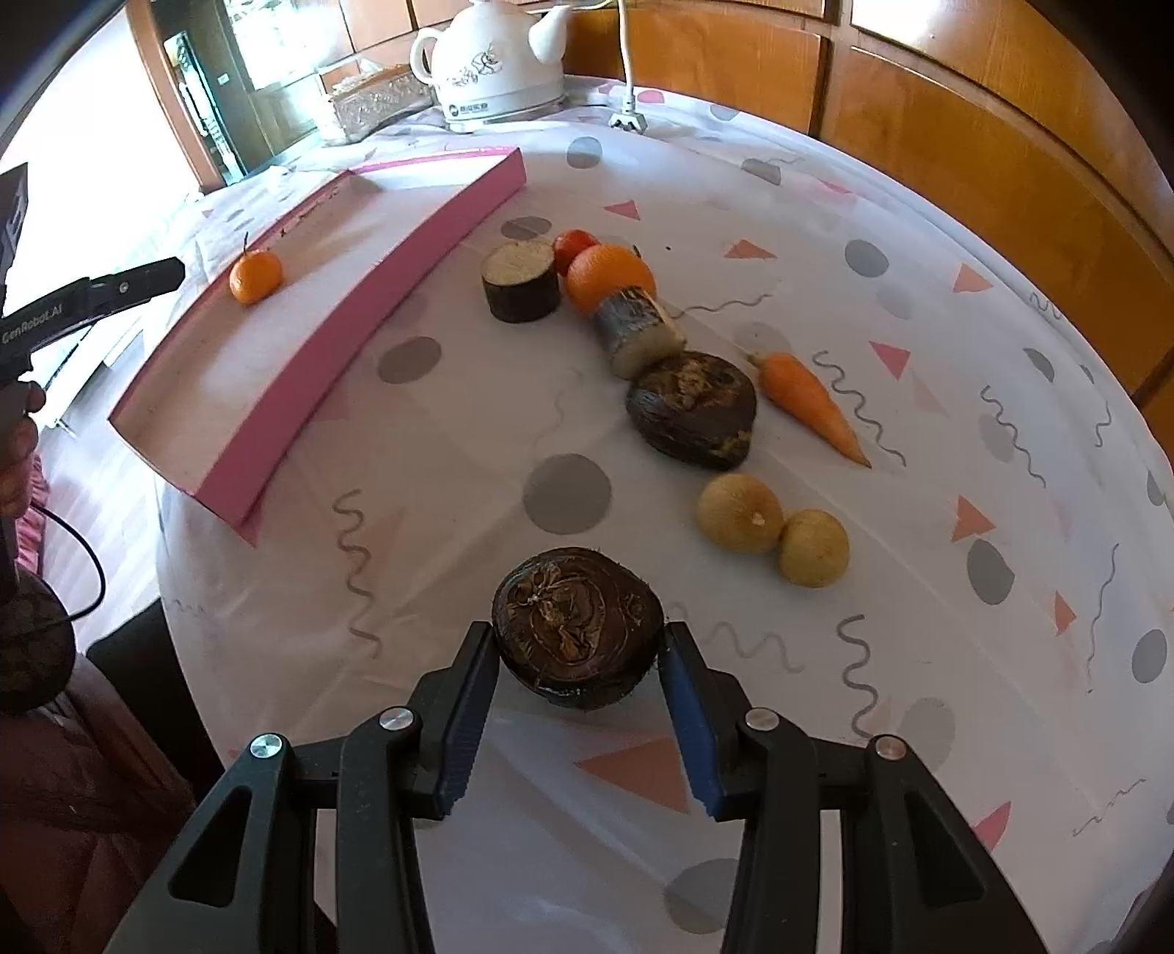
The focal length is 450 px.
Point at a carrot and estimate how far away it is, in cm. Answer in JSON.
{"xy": [784, 379], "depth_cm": 16.3}
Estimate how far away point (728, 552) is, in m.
0.15
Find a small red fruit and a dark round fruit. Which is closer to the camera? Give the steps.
Small red fruit: at (577, 240), depth ≈ 19.1 cm
Dark round fruit: at (577, 621), depth ≈ 10.8 cm
Comparison: 10.8 < 19.1
Answer: dark round fruit
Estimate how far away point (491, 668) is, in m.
0.11
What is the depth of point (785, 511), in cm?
15.3
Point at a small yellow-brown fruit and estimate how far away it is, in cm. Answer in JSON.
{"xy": [739, 514], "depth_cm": 13.4}
